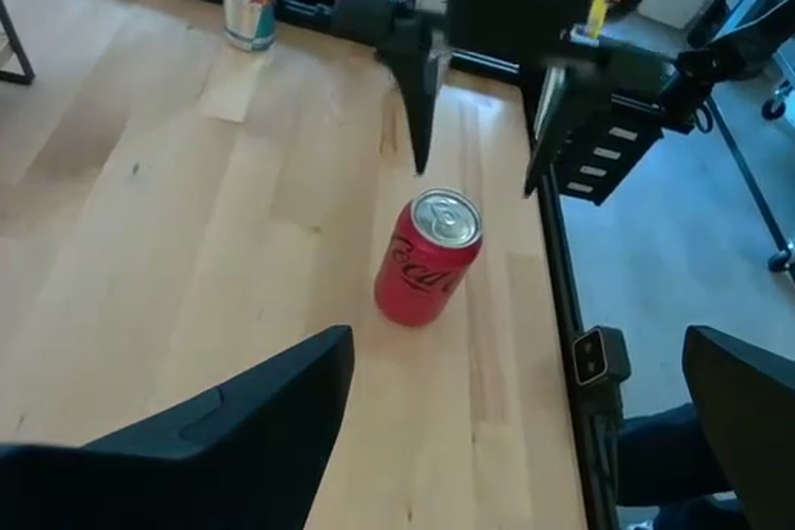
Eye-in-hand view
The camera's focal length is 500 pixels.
The red can located at (435, 244) is approximately 61 millimeters in width.
The red can located at (435, 244) lies at roughly 344 millimeters from the camera.
